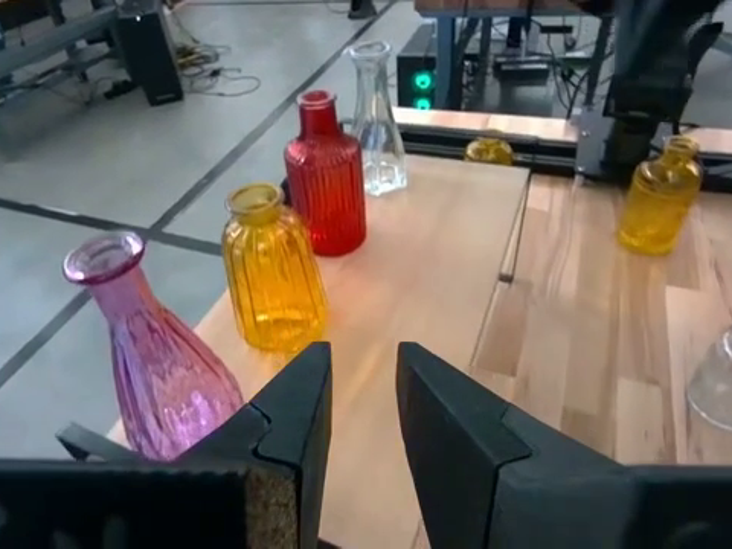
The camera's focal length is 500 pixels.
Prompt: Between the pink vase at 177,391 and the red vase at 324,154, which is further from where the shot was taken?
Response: The red vase is further away.

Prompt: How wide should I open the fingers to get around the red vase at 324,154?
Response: 5.6 cm wide.

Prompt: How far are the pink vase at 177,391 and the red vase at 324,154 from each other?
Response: ~20.0 cm

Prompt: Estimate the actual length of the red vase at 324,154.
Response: I'd put the red vase at 324,154 at 12.8 cm.

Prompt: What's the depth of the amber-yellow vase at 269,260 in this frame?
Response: It's 30.0 cm away.

